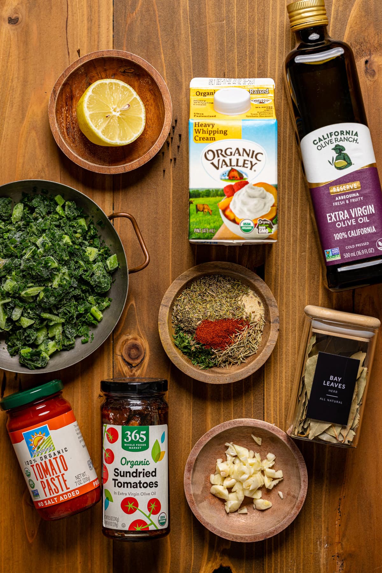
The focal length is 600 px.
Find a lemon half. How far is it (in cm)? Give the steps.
Location: (110, 113)
Opposite edges: (82, 94), (141, 133)
Apparent span = √((141 − 82)² + (133 − 94)²) = 71 px
Actual span ≈ 5.8 cm
Depth = focal length × actual span / apparent span = 600 × 5.8 / 71 = 49.0 cm
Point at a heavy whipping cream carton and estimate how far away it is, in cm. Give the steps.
Location: (233, 161)
Opposite edges: (232, 78), (233, 243)
Apparent span = √((233 − 232)² + (243 − 78)²) = 165 px
Actual span ≈ 13.4 cm
Depth = focal length × actual span / apparent span = 600 × 13.4 / 165 = 48.7 cm
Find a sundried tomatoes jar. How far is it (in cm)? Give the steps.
Location: (135, 459)
Opposite edges: (134, 378), (136, 540)
Apparent span = √((136 − 134)² + (540 − 378)²) = 162 px
Actual span ≈ 12.8 cm
Depth = focal length × actual span / apparent span = 600 × 12.8 / 162 = 47.4 cm
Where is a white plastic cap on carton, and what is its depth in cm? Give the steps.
Location: (232, 101)
Opposite edges: (213, 101), (250, 101)
Apparent span = 250 − 213 = 37 px
Actual span ≈ 3.0 cm
Depth = focal length × actual span / apparent span = 600 × 3.0 / 37 = 48.6 cm
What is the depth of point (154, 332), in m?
0.534
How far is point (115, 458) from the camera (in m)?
0.480
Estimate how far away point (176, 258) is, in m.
0.536
